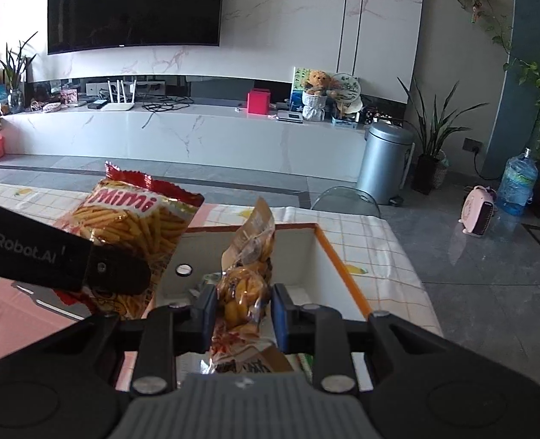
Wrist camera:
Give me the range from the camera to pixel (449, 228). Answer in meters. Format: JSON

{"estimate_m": 1.52}

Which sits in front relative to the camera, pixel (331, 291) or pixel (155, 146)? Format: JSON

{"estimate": "pixel (331, 291)"}

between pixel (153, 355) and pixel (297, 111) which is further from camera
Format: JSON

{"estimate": "pixel (297, 111)"}

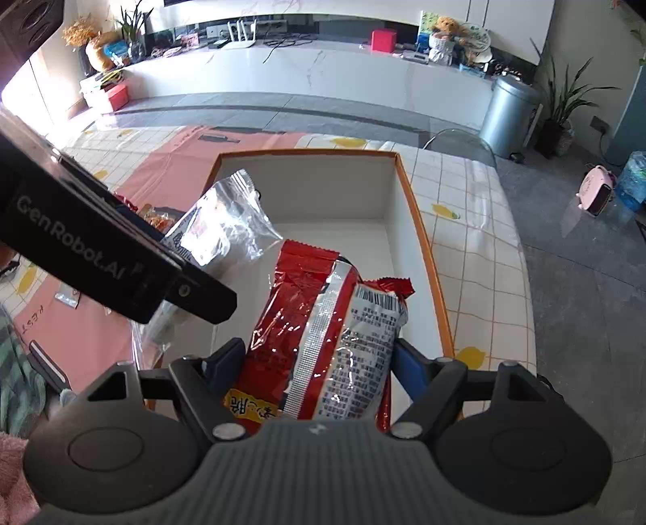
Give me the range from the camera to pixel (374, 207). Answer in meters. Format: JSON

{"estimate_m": 0.39}

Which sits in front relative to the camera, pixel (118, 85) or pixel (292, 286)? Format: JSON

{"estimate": "pixel (292, 286)"}

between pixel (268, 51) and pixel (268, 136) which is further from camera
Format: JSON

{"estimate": "pixel (268, 51)"}

